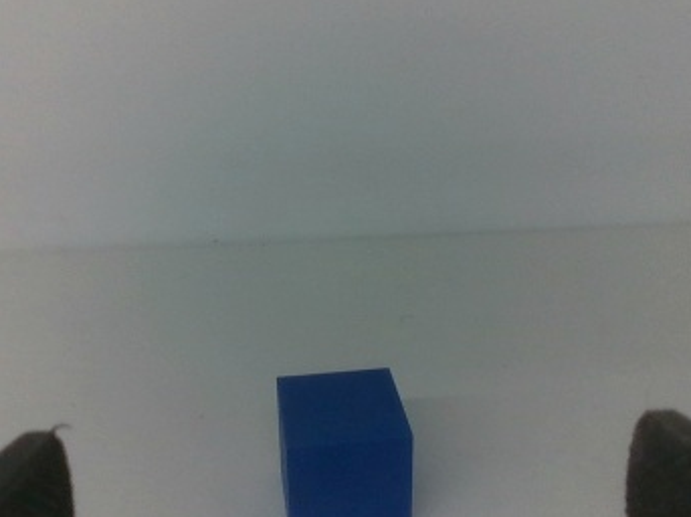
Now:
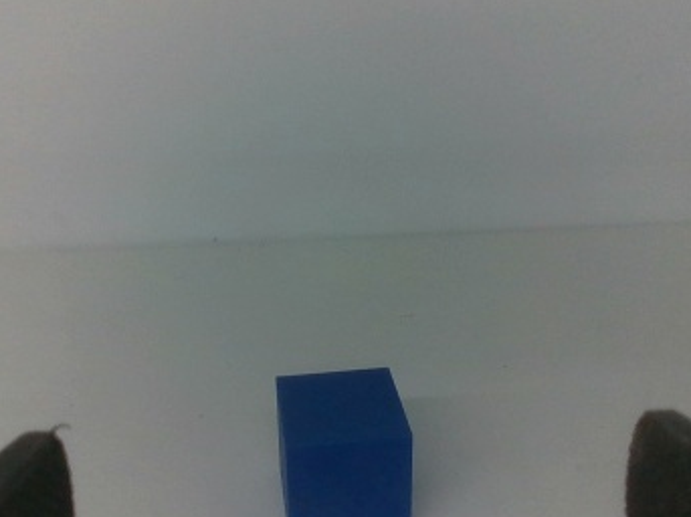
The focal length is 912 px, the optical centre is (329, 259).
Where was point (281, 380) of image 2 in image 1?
[282, 381]
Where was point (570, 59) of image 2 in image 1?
[572, 61]
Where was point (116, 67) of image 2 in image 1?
[118, 69]
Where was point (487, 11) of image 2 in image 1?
[489, 13]
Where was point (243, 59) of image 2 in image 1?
[245, 61]
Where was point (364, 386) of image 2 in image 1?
[365, 387]
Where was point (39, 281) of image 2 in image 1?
[40, 282]
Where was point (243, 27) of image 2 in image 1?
[245, 29]
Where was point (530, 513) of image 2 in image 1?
[531, 514]
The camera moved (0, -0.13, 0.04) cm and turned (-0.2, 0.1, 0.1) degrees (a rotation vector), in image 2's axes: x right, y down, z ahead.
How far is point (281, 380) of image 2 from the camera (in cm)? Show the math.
Match in image 1: (282, 381)
Lens distortion: small
Without the rotation = (282, 381) rotated by (0.2, -0.1, -0.1) degrees = (281, 378)
Disparity in y = 378 − 380 = -2 px, too small to triangulate
Depth ≈ 38.9 cm
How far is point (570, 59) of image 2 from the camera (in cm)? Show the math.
Match in image 1: (572, 61)
Lens distortion: small
Without the rotation = (572, 61) rotated by (0.2, -0.1, -0.1) degrees = (570, 57)
Disparity in y = 57 − 59 = -2 px, too small to triangulate
Depth ≈ 59.4 cm
